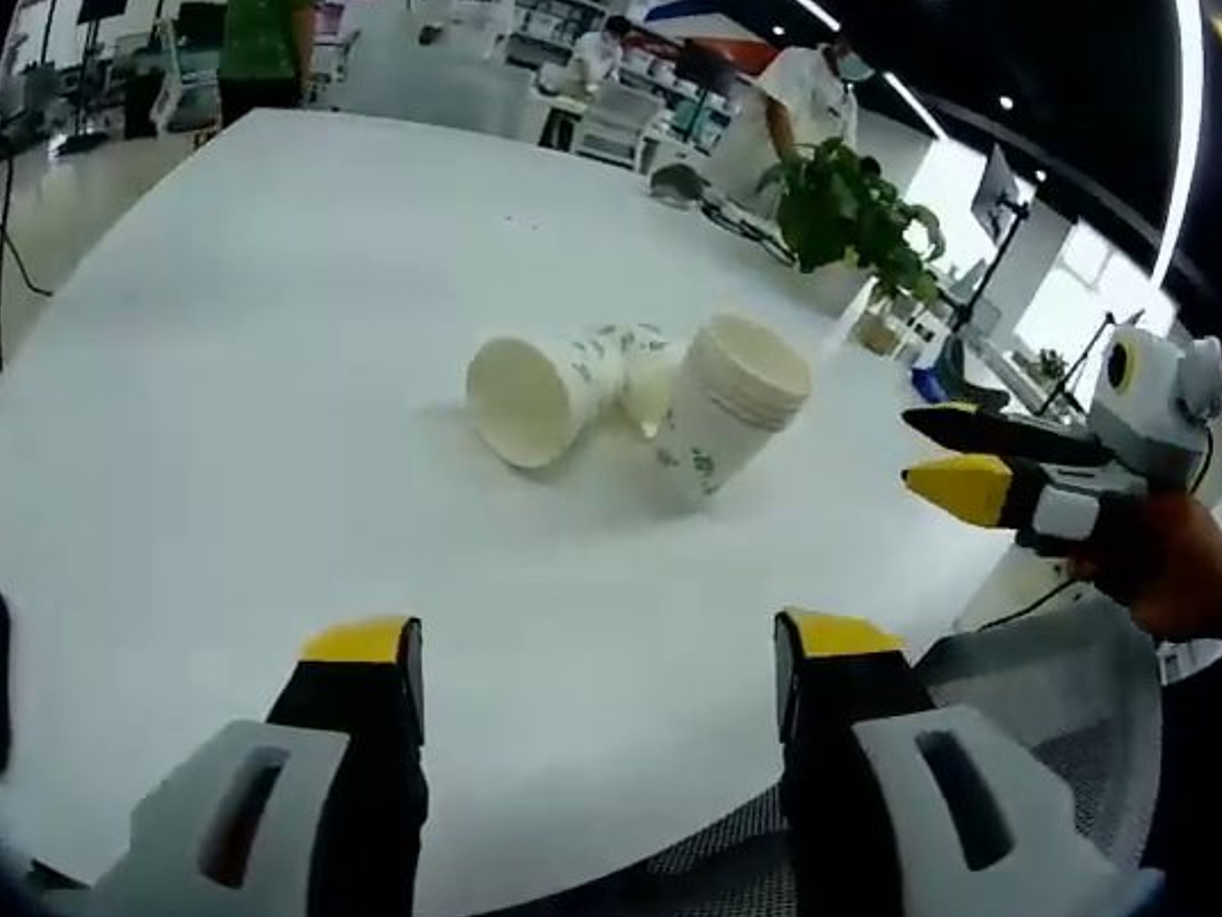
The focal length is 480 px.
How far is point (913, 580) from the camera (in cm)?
32.1
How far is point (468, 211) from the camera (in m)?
0.556
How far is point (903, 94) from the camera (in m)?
3.198
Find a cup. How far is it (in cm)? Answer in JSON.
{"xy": [744, 384], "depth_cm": 24.0}
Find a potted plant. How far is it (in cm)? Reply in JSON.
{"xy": [844, 220], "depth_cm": 70.1}
